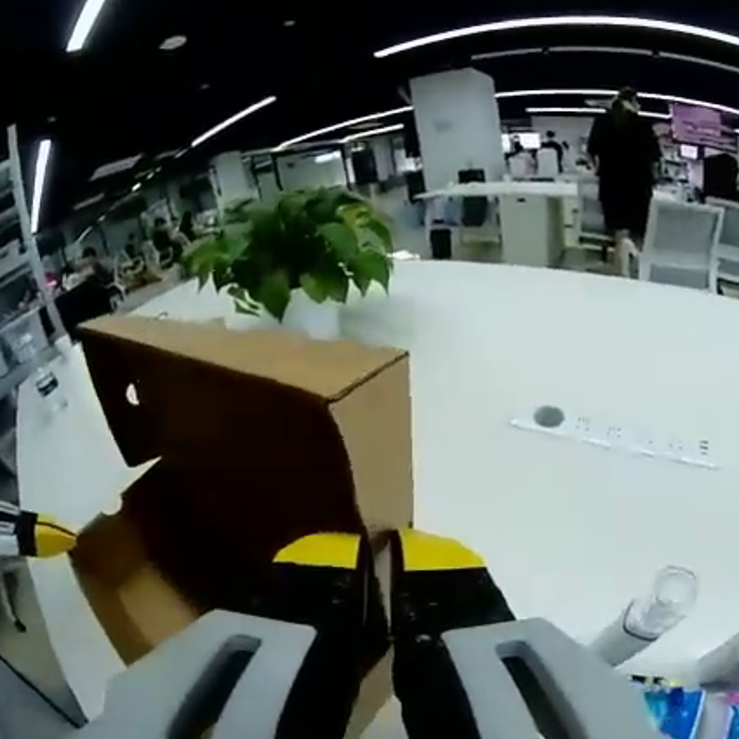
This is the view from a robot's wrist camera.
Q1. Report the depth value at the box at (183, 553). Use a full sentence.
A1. The box at (183, 553) has a depth from the camera of 30.6 cm.

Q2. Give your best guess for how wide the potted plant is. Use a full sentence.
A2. The width across the potted plant works out to 28.8 cm.

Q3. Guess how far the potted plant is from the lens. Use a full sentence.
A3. The depth at the potted plant is 54.8 cm.

